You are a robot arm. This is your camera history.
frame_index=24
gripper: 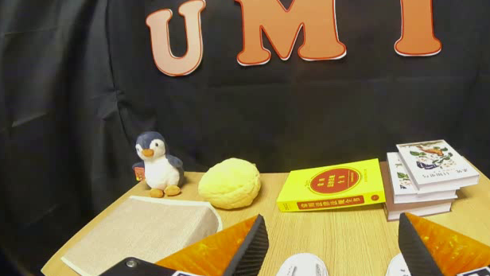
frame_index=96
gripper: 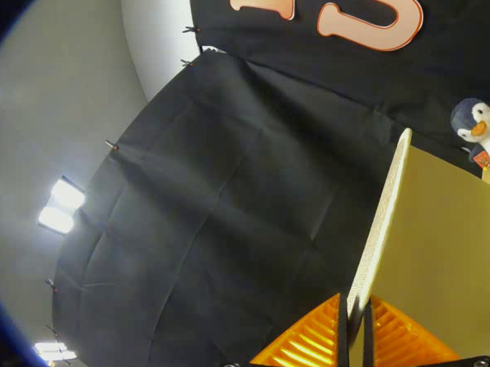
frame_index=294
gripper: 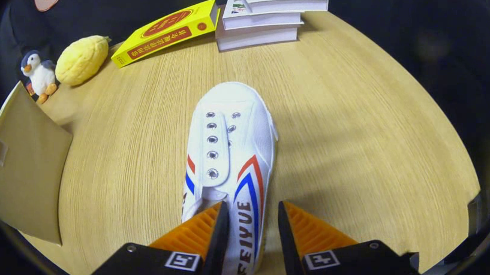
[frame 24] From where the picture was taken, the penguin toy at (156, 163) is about 80.5cm away.
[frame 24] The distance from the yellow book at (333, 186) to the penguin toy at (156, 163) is 53.6cm.
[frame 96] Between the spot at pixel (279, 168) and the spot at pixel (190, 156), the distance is 33.3cm.
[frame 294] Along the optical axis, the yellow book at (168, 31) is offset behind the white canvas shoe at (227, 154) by 16.0cm.
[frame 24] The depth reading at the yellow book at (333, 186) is 60.3cm.
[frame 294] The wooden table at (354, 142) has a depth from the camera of 19.8cm.
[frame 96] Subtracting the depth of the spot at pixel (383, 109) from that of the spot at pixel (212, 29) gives 14.5cm.
